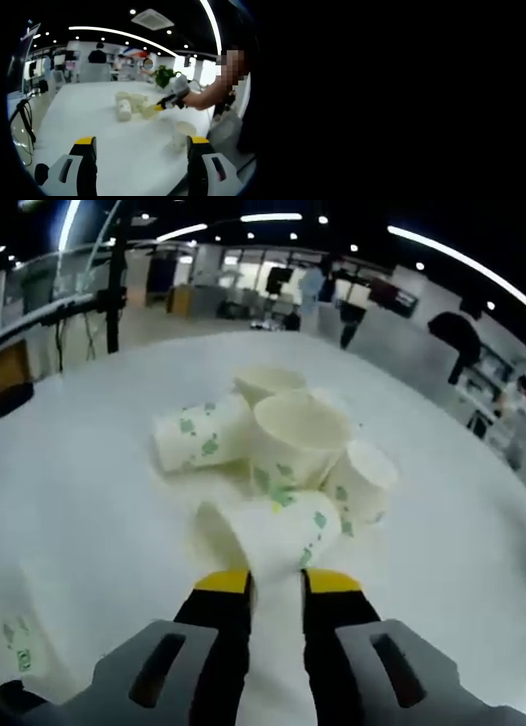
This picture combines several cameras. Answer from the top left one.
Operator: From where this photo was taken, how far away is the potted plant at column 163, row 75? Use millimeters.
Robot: 831 millimeters.
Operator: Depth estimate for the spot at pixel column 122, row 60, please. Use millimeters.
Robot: It's 4512 millimeters away.
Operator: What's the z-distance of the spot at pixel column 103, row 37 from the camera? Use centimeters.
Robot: 357.2 centimeters, roughly.
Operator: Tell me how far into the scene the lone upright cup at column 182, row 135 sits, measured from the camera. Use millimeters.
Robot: 197 millimeters from the camera.
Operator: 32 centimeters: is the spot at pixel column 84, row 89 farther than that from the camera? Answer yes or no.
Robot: Yes
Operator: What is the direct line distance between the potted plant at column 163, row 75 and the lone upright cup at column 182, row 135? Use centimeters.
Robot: I'd say 73.0 centimeters.
